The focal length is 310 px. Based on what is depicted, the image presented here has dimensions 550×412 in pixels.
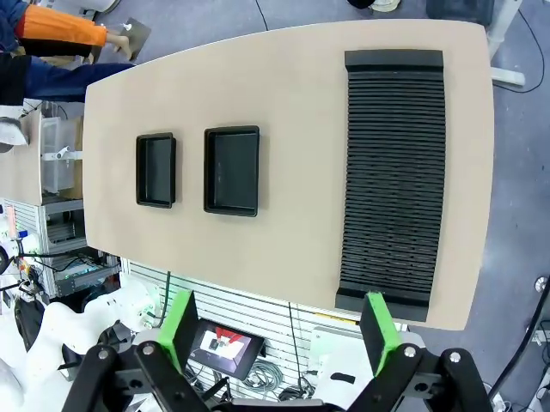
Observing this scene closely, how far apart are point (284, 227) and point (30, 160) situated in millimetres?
1811

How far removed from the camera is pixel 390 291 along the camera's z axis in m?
0.538

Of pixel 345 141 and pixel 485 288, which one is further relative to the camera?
pixel 485 288

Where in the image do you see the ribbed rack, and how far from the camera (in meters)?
(394, 172), 0.511 meters

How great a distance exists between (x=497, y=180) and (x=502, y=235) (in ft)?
0.853

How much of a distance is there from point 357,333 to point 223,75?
719mm

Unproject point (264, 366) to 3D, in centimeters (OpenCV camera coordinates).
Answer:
(-3.3, 47.1, 87.6)

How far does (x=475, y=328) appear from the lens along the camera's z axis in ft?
4.116

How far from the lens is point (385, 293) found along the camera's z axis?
54.4cm

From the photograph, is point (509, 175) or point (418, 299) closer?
point (418, 299)

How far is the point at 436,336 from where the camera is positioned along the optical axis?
135.0 centimetres

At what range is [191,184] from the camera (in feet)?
2.418

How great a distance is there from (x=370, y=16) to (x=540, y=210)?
1253 millimetres

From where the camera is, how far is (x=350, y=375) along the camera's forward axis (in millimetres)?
619

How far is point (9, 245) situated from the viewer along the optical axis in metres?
1.415

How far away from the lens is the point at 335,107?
22.04 inches

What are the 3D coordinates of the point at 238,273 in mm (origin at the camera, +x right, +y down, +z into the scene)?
(-85, 139, 711)

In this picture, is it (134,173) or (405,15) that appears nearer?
(134,173)
